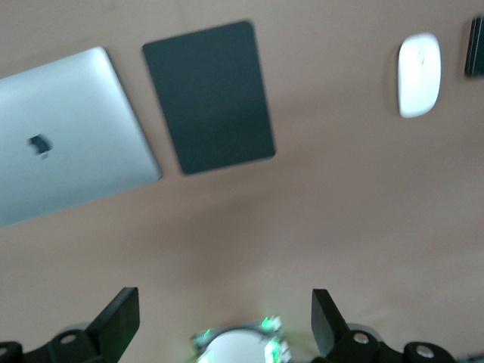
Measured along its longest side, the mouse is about 121 millimetres.
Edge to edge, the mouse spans 64 millimetres.
